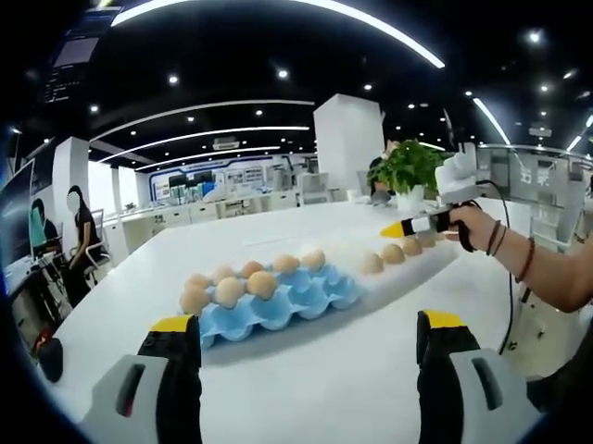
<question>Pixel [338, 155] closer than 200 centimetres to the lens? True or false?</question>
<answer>False</answer>
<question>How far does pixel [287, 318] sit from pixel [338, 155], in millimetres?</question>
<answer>Just about 3761 millimetres.</answer>
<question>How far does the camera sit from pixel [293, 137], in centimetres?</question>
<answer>591.7 centimetres from the camera.</answer>
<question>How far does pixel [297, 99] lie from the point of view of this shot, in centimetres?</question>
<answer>374.6 centimetres, roughly.</answer>
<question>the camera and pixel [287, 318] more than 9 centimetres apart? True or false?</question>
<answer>True</answer>
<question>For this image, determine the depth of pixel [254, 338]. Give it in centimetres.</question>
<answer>It's about 20.2 centimetres away.</answer>
